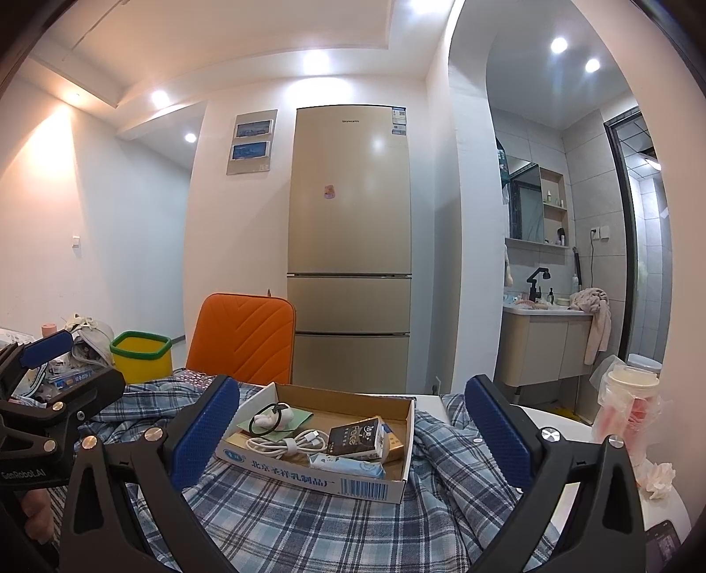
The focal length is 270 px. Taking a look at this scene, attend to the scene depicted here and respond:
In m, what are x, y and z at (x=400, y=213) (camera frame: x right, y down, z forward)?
(0.198, -0.347, 1.082)

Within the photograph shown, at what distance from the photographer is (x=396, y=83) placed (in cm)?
149.6

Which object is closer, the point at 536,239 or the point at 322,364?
the point at 322,364

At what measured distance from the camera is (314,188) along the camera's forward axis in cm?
107.8

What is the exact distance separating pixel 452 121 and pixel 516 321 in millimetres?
1104

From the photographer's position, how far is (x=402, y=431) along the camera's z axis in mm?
362

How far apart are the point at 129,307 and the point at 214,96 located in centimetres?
226.0

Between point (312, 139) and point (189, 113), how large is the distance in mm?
1679

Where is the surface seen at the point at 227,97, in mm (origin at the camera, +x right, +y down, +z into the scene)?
(-974, -1562, 1516)

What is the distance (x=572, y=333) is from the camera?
116.3 cm

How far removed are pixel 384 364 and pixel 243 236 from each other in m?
1.167

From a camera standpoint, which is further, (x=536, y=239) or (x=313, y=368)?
(x=536, y=239)

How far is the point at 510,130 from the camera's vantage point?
4.930ft

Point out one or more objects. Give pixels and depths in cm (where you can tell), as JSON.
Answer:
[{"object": "dark packet", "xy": [355, 436], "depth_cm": 28.0}, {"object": "cardboard box", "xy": [318, 474], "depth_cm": 23.6}, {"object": "desk", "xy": [551, 418], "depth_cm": 35.6}, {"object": "white cable", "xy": [287, 443]}]

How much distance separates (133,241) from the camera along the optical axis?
2191 mm

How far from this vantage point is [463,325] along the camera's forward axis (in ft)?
3.891

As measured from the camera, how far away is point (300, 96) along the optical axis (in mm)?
1512
